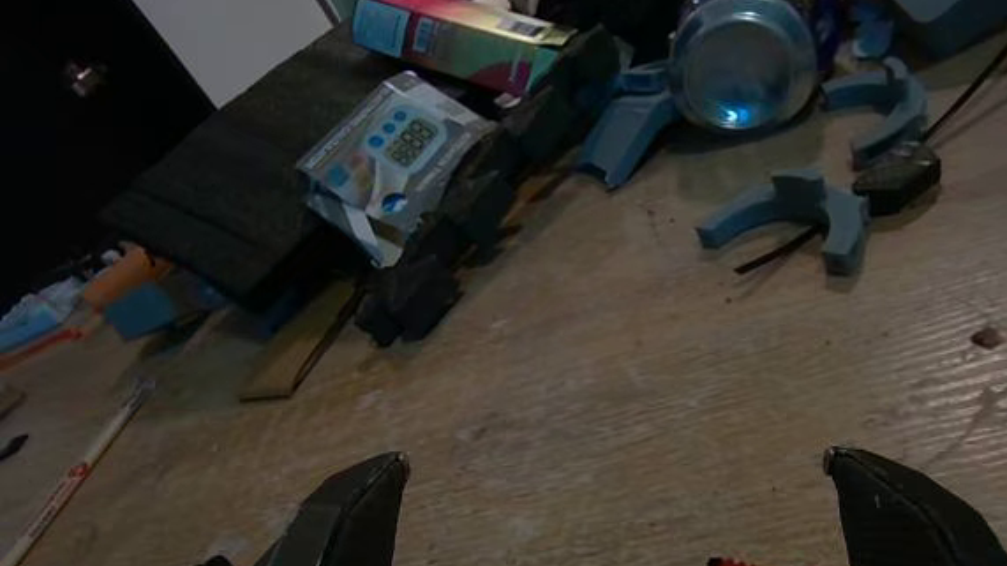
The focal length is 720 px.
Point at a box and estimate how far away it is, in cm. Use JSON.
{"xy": [499, 50], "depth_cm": 40.0}
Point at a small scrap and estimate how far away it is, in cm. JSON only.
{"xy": [798, 196], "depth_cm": 24.3}
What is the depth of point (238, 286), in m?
0.35
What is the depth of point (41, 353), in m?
0.59
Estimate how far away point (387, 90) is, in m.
0.39
